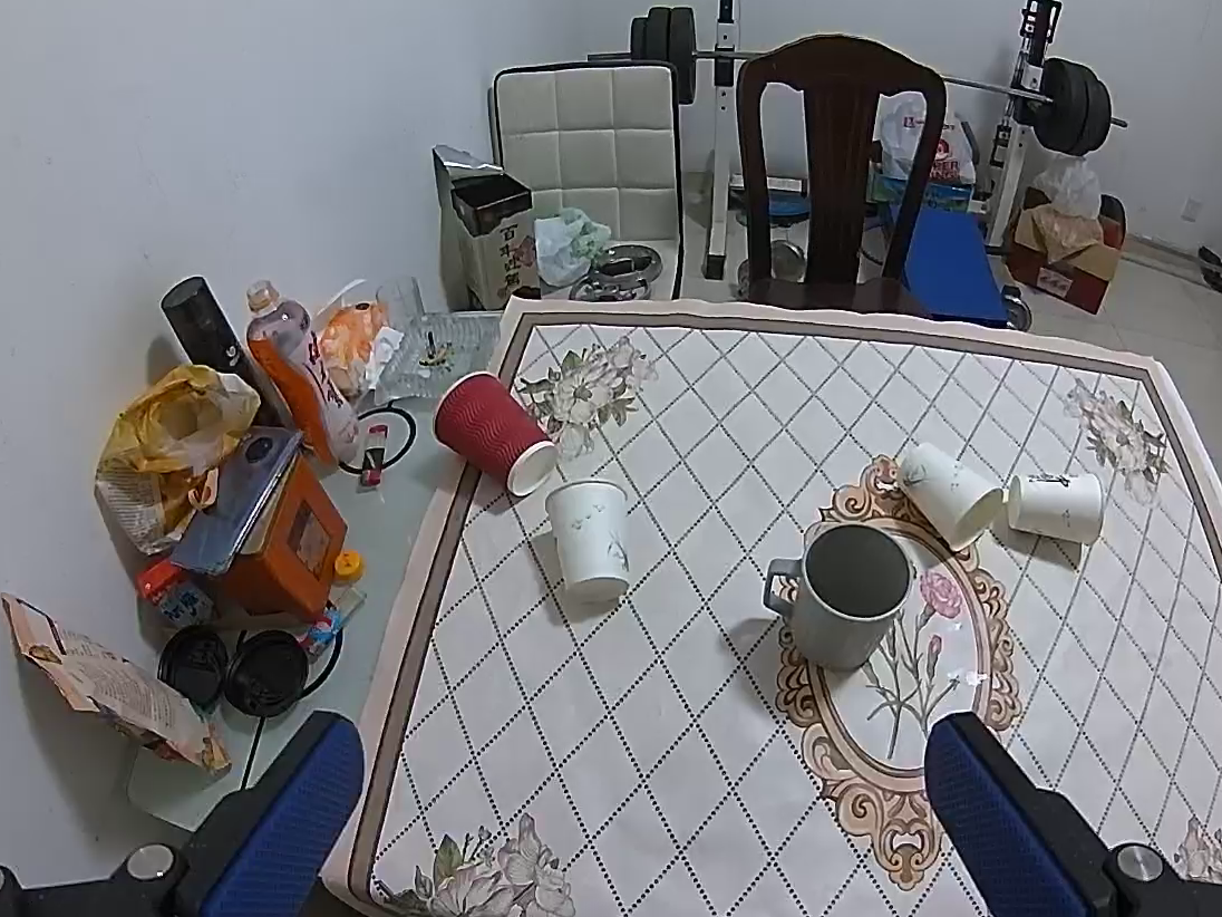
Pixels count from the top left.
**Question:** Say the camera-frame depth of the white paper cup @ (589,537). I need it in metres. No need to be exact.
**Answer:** 0.56 m

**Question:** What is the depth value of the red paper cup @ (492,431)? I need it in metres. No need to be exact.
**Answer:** 0.63 m

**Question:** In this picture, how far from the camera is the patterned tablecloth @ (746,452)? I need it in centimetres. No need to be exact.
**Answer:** 68 cm

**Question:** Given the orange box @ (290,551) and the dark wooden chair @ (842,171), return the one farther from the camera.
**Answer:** the dark wooden chair

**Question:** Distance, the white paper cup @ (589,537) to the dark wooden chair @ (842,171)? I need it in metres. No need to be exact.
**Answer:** 1.05 m

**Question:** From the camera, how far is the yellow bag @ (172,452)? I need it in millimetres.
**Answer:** 509 mm

